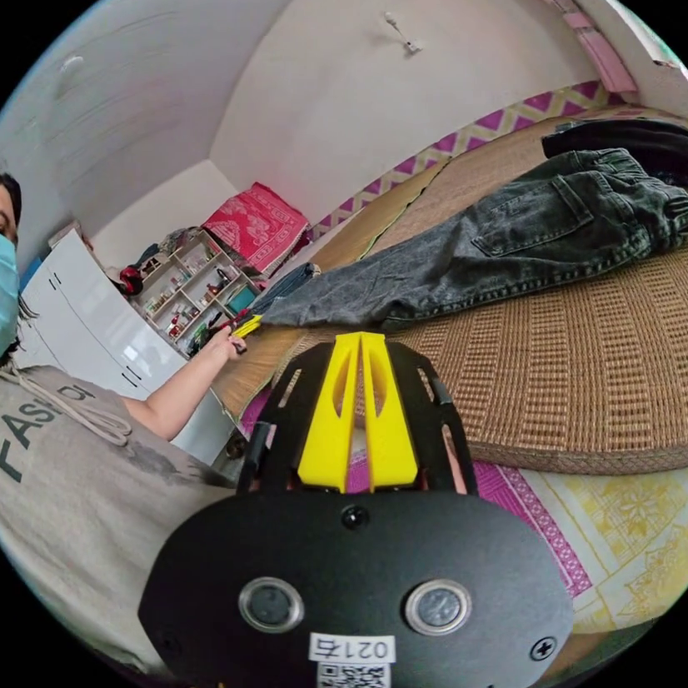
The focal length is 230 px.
3D distance between pixel (307, 192) and pixel (254, 176)	4.4 ft
sensor-to-pixel (324, 216) distance	13.1 ft
pixel (276, 179) behind pixel (253, 355) (depth)	8.1 ft
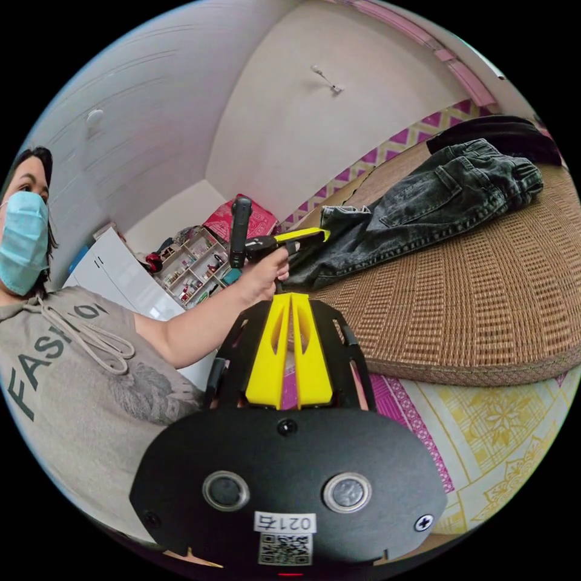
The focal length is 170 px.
3D distance between pixel (388, 289) and pixel (295, 149)	12.1 ft
sensor-to-pixel (436, 255) distance	1.0 ft
pixel (158, 214) behind pixel (355, 227) (depth)	10.0 ft
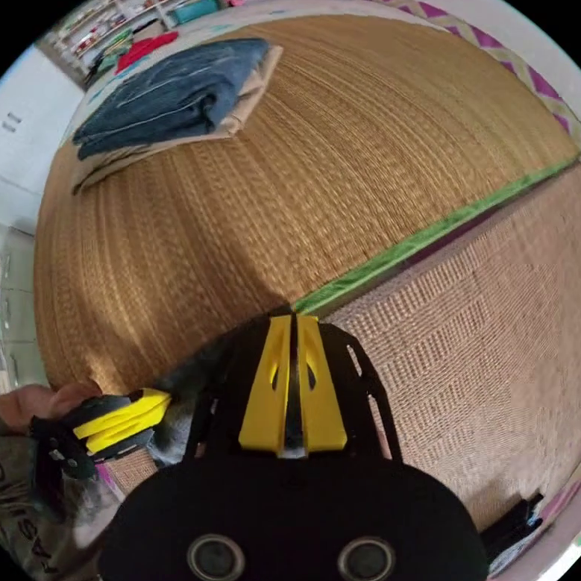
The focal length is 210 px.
3D distance between pixel (127, 212) and pixel (409, 163)	2.0 ft
sensor-to-pixel (259, 294) distance	1.1 ft
pixel (127, 212) behind pixel (195, 309) (depth)	0.2 ft
